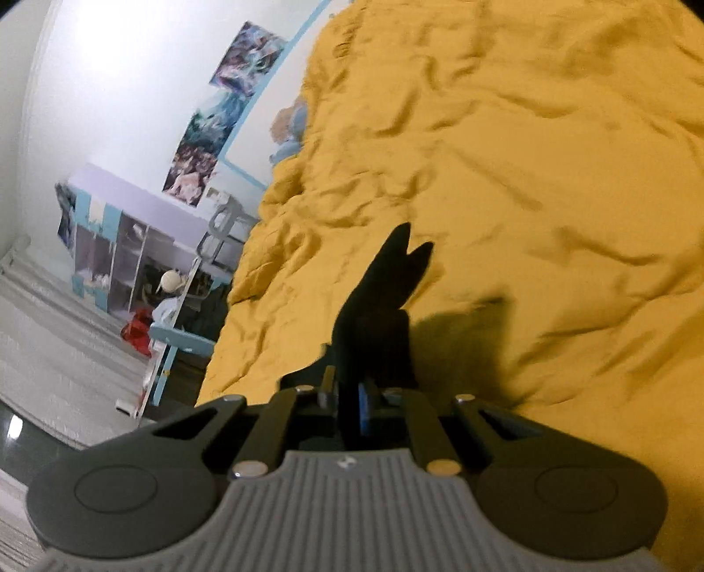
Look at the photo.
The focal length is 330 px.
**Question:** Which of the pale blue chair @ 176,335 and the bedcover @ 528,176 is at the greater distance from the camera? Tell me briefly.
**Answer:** The pale blue chair is the more distant one.

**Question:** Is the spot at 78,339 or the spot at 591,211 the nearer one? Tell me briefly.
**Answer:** The spot at 591,211 sits closer.

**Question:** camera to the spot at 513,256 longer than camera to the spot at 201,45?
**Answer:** No.

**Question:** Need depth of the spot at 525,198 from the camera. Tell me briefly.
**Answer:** Close to 21.5 centimetres.

